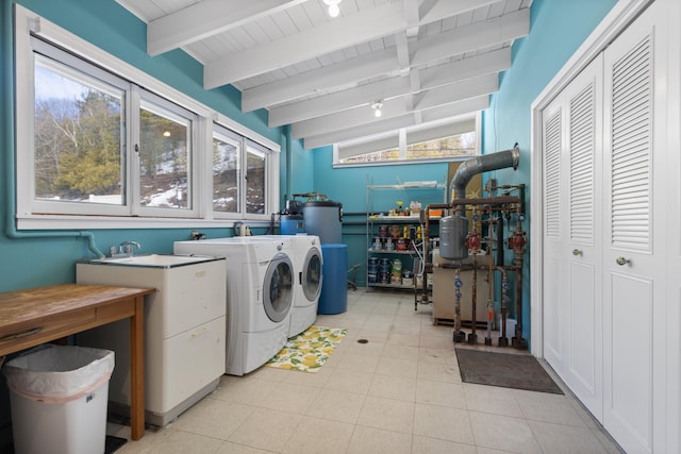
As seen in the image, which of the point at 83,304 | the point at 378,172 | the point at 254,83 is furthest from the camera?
the point at 378,172

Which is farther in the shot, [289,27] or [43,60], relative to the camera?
[289,27]

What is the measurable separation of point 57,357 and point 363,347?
2.01 meters

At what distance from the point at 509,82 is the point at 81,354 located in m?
4.26

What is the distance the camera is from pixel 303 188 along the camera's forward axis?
16.5 ft

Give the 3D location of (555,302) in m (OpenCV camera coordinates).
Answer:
(1.56, 0.55, 2.14)

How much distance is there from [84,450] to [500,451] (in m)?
1.83

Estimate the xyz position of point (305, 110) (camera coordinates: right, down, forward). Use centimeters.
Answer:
(-45, -151, 382)

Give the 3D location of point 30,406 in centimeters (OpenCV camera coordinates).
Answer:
(-127, 73, 121)

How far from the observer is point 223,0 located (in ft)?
6.61

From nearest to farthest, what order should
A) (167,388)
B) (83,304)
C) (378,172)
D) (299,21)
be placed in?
(83,304) → (167,388) → (299,21) → (378,172)

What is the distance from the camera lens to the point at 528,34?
8.66 ft

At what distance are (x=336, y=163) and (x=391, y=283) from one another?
90.9 inches

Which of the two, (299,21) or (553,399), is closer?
(553,399)

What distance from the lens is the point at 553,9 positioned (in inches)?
81.7

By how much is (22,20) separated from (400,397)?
9.47 ft

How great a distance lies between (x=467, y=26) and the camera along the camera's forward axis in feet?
9.20

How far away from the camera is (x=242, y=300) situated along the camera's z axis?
6.81ft

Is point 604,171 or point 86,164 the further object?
point 86,164

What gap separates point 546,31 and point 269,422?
3237mm

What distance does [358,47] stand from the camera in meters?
2.86

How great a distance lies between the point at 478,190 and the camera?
401cm

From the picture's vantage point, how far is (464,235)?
2.78m
